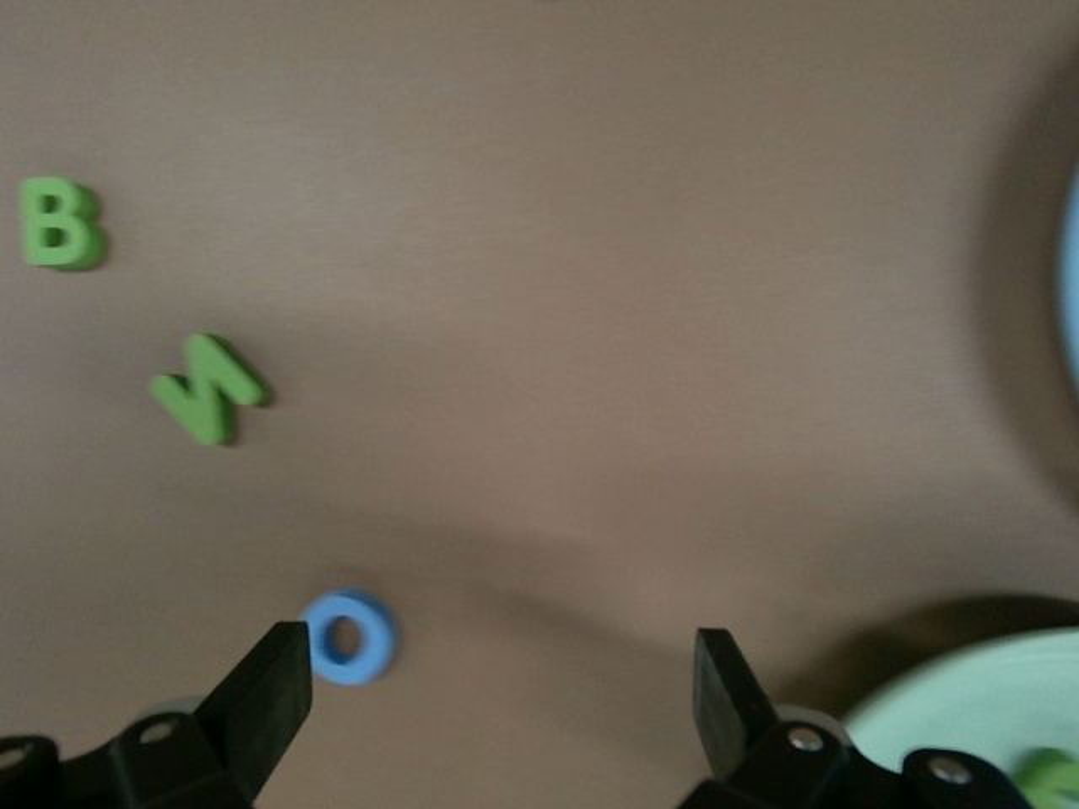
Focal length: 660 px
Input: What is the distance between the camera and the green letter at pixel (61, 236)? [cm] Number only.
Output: 23.7
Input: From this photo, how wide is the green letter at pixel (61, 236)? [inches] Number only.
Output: 1.0
